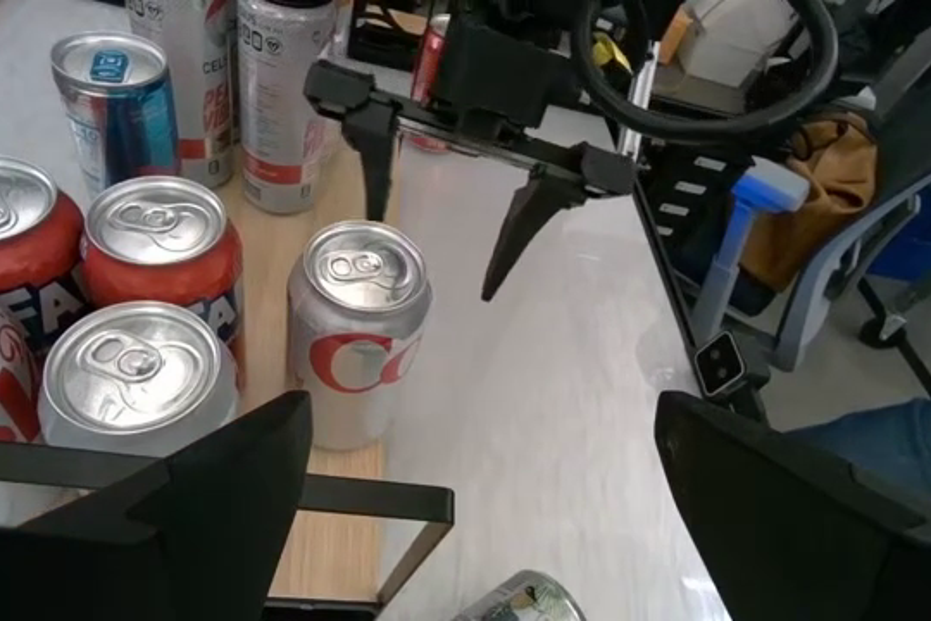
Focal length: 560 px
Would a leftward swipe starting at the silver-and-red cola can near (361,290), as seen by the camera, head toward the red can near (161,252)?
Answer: Yes.
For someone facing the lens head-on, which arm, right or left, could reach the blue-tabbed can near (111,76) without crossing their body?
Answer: Right.
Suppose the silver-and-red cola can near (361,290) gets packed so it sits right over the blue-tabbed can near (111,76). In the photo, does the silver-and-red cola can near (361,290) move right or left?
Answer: Left.
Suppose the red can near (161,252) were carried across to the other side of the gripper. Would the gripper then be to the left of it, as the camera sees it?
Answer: Yes.
